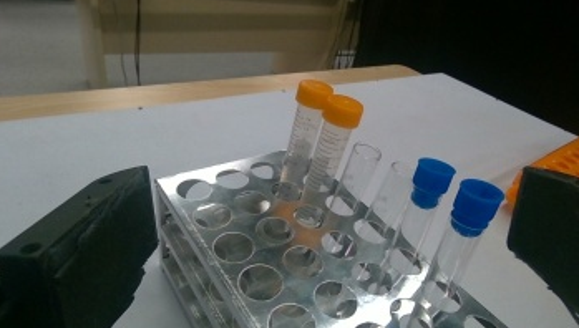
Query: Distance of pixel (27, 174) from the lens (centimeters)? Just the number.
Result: 29.4
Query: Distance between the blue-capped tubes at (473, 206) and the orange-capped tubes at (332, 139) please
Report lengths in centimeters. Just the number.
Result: 8.5
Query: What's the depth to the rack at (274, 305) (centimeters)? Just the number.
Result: 14.7
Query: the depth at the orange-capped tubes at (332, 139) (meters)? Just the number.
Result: 0.199
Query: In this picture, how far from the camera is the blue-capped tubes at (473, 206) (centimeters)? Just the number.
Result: 13.5
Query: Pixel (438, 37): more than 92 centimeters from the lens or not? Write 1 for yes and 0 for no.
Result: 1
